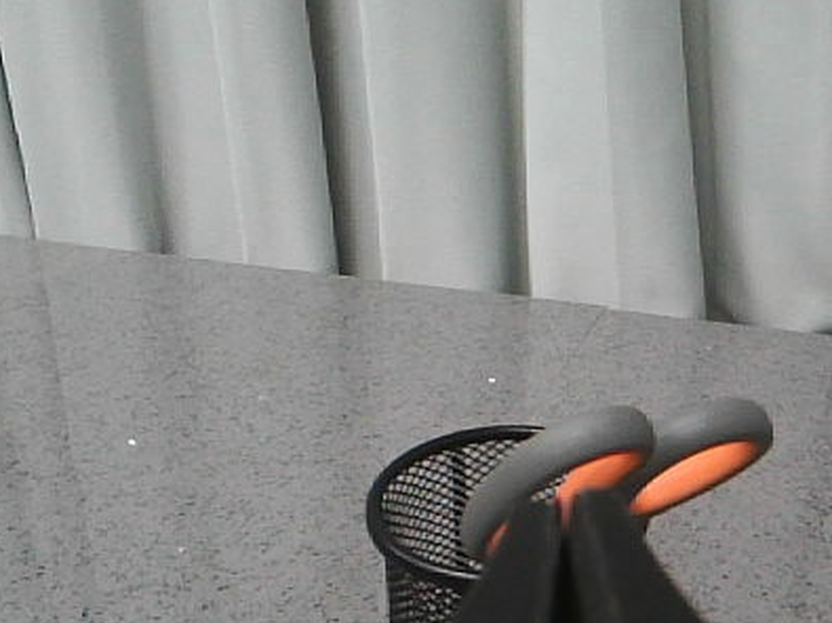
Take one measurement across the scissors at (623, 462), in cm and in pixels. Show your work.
Actual size: about 7.8 cm
Opposite edges: (469, 499), (772, 428)
Size in the image = sqrt((772 - 469)^2 + (499 - 428)^2) = 311 px
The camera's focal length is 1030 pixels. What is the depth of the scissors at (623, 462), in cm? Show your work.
Depth = focal length * actual size / size in the image = 1030 * 7.8 / 311 = 25.8 cm
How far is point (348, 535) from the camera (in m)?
0.468
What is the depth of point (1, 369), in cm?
62.7
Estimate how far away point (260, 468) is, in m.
0.522
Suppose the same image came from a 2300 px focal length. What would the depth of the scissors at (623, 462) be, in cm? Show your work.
Depth = focal length * actual size / size in the image = 2300 * 7.8 / 311 = 57.7 cm
